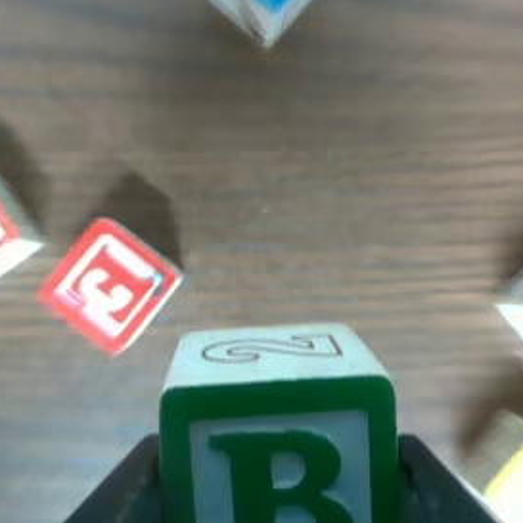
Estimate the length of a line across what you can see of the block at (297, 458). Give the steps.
Actual span ≈ 3.0 cm
Edges: (161, 463), (396, 456)
Apparent span = √((396 − 161)² + (463 − 456)²) = 235 px
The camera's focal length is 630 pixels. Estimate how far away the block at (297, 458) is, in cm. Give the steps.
Distance from the camera = focal length × actual span / apparent span = 630 × 3.0 / 235 = 8.0 cm
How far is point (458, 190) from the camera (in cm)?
22.3
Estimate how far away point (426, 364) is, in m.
0.220
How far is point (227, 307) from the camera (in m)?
0.215
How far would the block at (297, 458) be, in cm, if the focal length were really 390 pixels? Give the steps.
Distance from the camera = focal length × actual span / apparent span = 390 × 3.0 / 235 = 5.0 cm
